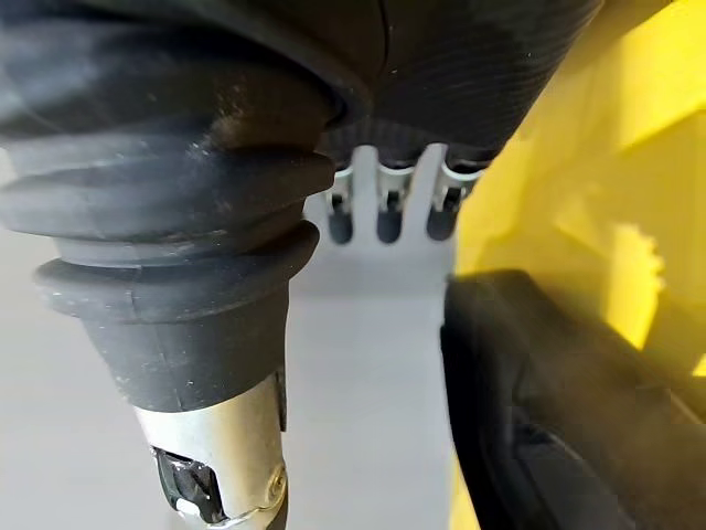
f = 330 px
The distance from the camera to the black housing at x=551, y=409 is 4.7 inches.
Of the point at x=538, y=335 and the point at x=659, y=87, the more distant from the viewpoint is the point at x=538, y=335.
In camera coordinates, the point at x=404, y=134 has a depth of 3.4 inches.
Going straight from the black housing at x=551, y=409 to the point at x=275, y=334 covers 4.0 inches.
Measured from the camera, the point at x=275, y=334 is 3.4 inches away.
